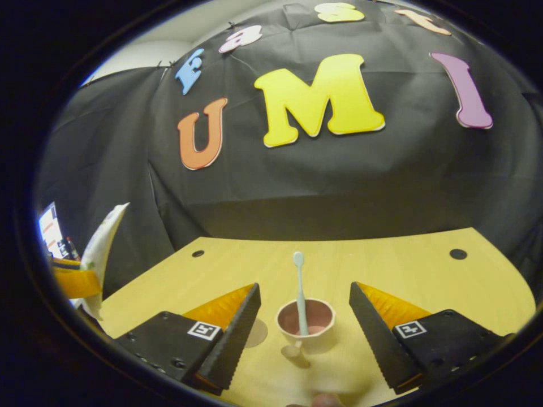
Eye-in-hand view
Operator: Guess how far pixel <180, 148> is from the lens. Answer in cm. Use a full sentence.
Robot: The distance between the lens and pixel <180, 148> is 74.0 centimetres.
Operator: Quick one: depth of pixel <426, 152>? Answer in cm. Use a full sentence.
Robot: Pixel <426, 152> appears at a camera distance of 34.3 centimetres.
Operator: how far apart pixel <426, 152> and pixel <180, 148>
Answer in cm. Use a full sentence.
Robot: The segment joining pixel <426, 152> and pixel <180, 148> has a length of 90.4 centimetres.
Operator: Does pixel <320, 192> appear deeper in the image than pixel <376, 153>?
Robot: Yes.
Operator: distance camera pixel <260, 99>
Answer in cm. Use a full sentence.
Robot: Pixel <260, 99> is at a depth of 53.3 centimetres.
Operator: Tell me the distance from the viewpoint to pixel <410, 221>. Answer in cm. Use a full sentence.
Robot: The distance from the camera to pixel <410, 221> is 41.2 centimetres.
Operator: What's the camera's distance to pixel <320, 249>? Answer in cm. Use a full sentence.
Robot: Along the camera's viewing axis, pixel <320, 249> is 47.4 centimetres out.
